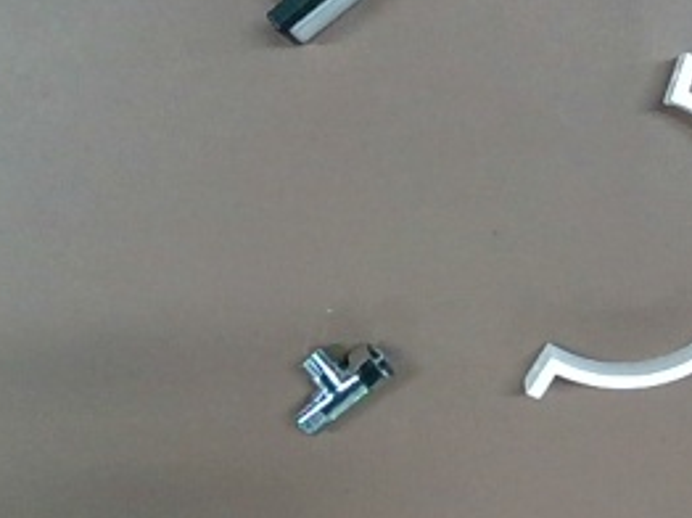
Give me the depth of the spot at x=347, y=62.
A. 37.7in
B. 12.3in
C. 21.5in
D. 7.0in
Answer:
C. 21.5in
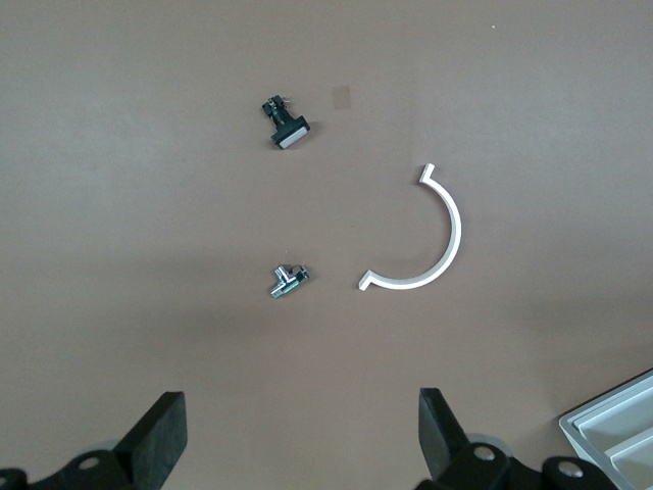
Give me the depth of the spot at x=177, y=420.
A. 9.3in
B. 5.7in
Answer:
B. 5.7in
